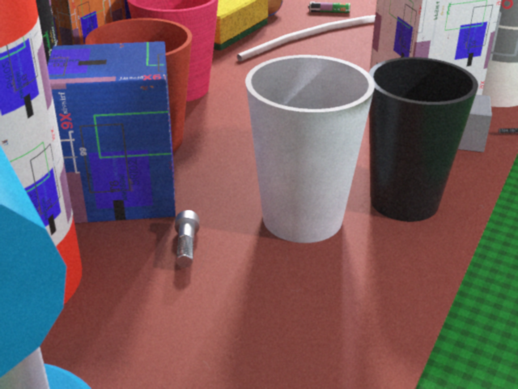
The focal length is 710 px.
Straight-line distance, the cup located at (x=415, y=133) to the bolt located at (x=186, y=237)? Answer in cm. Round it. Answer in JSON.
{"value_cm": 15}

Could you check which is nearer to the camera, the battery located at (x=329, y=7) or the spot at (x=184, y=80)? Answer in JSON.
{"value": "spot at (x=184, y=80)"}

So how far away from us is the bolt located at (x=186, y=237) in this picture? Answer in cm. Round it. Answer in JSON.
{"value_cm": 43}

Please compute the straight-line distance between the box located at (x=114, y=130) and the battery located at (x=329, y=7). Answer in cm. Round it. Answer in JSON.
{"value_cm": 41}

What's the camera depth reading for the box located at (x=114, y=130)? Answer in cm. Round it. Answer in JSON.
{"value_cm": 43}

